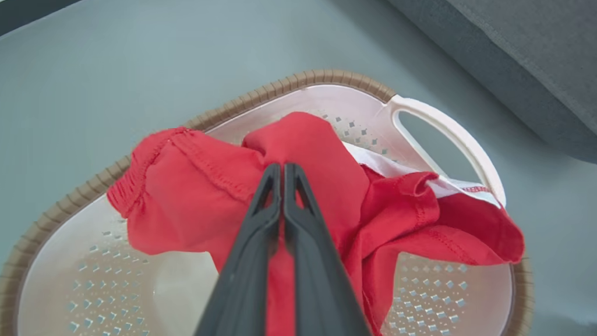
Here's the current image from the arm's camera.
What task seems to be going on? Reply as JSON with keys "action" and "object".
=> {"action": "picking up or placing", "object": "red cloth"}
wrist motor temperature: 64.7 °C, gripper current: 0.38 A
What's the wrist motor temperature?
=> 64.7 °C
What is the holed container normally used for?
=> holding laundry
Tell me the distance from the camera to pixel (x=82, y=80). I need it in centimeters. Use a full sentence.
=> The image puts pixel (x=82, y=80) at a depth of 33.5 centimetres.
Which is at less depth: the handle @ (x=448, y=131) or the cream basket @ (x=41, y=233)? Use a full sentence.
=> Measured from the camera, the closer of the handle @ (x=448, y=131) and the cream basket @ (x=41, y=233) is the cream basket.
Pixel (x=90, y=279) is how far from the camera in centimeters? Use a full sentence.
=> Along the camera's viewing axis, pixel (x=90, y=279) is 19.5 centimetres out.
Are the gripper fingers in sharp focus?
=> no, they're blurry
